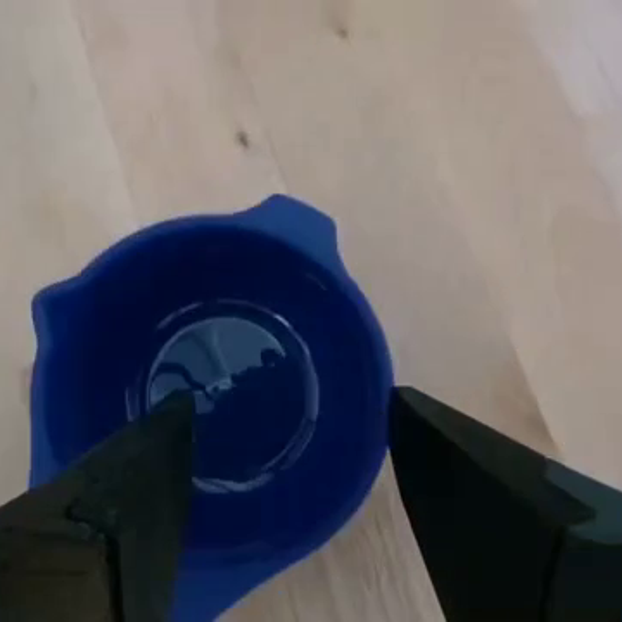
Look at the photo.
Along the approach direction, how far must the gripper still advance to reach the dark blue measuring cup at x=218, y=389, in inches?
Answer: 1.4
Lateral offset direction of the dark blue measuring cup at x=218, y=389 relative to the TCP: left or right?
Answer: left
